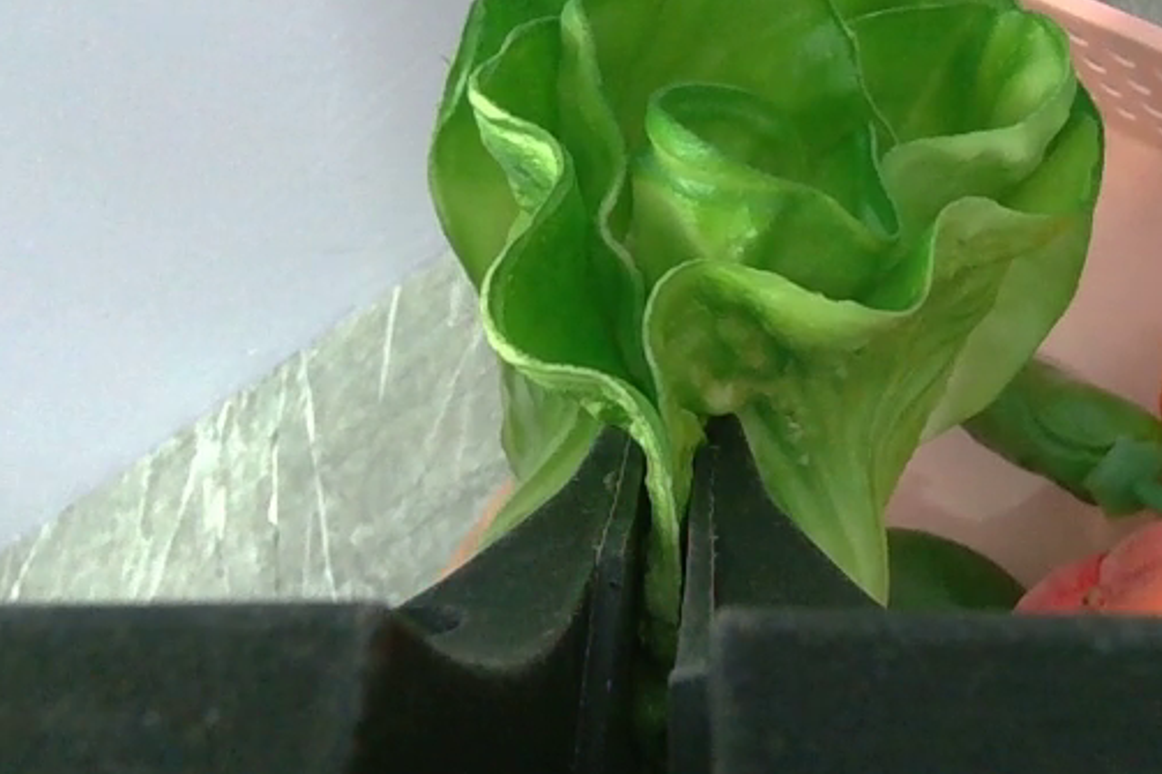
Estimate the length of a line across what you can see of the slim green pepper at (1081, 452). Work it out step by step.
Physical span ≈ 2.6 cm
Edge pixels: (1063, 487), (1114, 394)
Span in the image = √((1114 - 1063)² + (487 - 394)²) = 106 px
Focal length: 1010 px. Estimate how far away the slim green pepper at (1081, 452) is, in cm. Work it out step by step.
Distance from the camera = focal length × physical span / span in the image = 1010 × 2.6 / 106 = 24.8 cm
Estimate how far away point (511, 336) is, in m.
0.108
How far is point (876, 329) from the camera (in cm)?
11.1
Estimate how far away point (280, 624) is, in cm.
3.3
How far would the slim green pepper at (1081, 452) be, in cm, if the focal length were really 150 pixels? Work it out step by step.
Distance from the camera = focal length × physical span / span in the image = 150 × 2.6 / 106 = 3.7 cm
